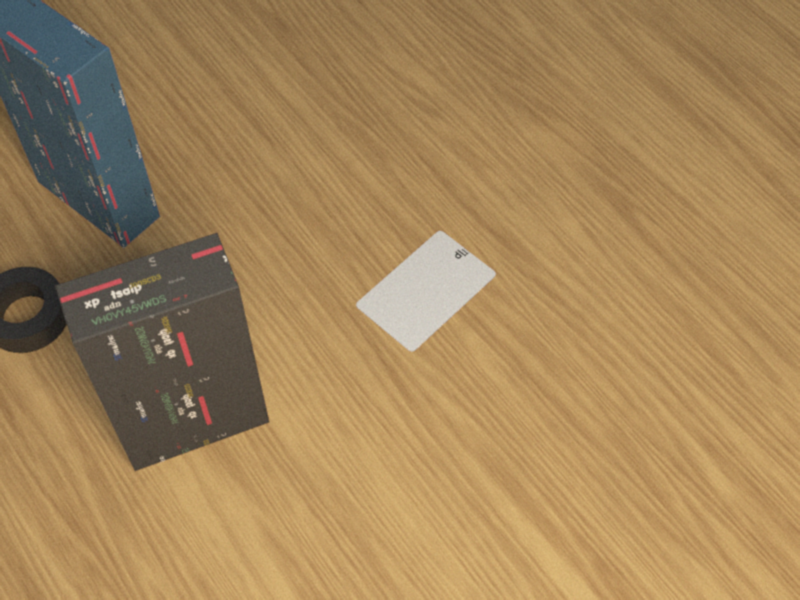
I'd like to know the distance between the spot at pixel (662, 31) and the card at (425, 290). (Unit: inches)
Answer:
12.1 inches
How far is the spot at pixel (205, 346) from me, looking through this camera, in inches?
Answer:
26.4 inches
Is the distance from the camera to the spot at pixel (15, 337) smaller than the distance from the camera to the spot at pixel (201, 323)?
Answer:
no
how far apart the box at (167, 350) and the spot at pixel (201, 323)
(Unit: inches)
Answer:
1.0 inches
